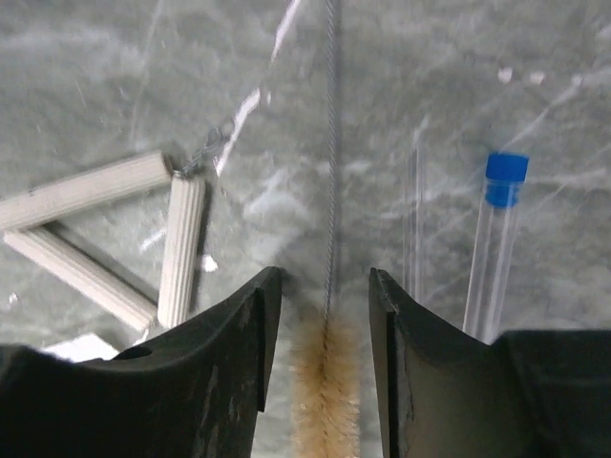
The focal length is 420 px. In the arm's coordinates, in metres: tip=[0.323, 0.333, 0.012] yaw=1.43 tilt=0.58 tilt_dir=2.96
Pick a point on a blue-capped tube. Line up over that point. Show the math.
Blue-capped tube: at (506, 171)
Going straight down, the gripper lands at: (324, 273)
Gap right in the image ≈ 0.060 m
Gap up in the image ≈ 0.039 m
Image right, in the arm's axes = (cos(yaw), sin(yaw)) = (cos(1.43), sin(1.43)) = (0.140, 0.990)
Image up, in the arm's axes = (-sin(yaw), cos(yaw)) = (-0.990, 0.140)
Move = gap right × image right + gap up × image up = 0.060 × (0.140, 0.990) + 0.039 × (-0.990, 0.140) = (-0.030, 0.065) m
New position = tip + move = (0.323, 0.333) + (-0.030, 0.065) = (0.293, 0.398) m
Distance to move = √((-0.030)² + 0.065²) = 0.072 m
Lined up to begin with (within 0.02 m)? 0.072 ≥ 0.02, so no
